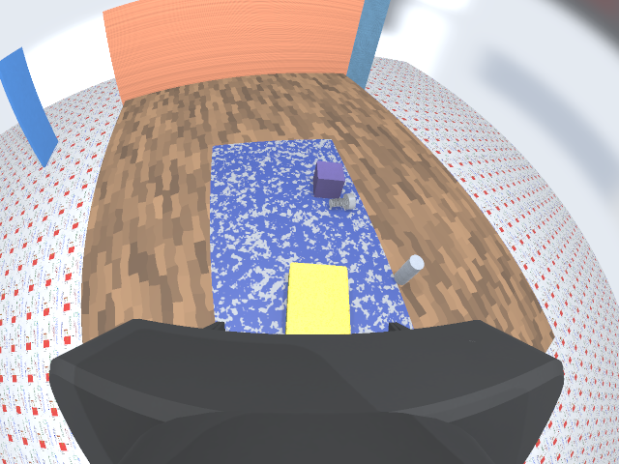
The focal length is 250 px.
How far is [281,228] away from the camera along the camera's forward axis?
1.070 feet

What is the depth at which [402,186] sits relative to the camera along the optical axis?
16.30 inches

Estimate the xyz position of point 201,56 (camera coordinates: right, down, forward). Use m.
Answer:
(-0.285, -0.465, 0.505)

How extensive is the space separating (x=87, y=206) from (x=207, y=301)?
1.89 m

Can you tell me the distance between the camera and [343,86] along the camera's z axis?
63.9 cm

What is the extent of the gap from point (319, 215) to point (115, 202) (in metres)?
0.32

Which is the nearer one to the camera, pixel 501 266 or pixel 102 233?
pixel 102 233

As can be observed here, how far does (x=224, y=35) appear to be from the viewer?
482 mm

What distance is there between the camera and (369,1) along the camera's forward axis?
3.906 feet

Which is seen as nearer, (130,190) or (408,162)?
(130,190)

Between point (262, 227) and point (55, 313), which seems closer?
point (262, 227)

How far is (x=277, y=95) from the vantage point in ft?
1.80

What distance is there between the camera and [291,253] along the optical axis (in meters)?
0.31

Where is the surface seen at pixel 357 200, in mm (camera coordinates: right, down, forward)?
(73, -48, 375)

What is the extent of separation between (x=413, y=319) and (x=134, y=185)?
456 mm

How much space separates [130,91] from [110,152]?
264 millimetres

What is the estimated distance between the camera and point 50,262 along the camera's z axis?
3.414ft

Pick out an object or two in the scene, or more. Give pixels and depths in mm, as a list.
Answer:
- sponge [317, 300]: 244 mm
- cube [328, 180]: 337 mm
- cylinder [408, 270]: 275 mm
- bolt [344, 202]: 348 mm
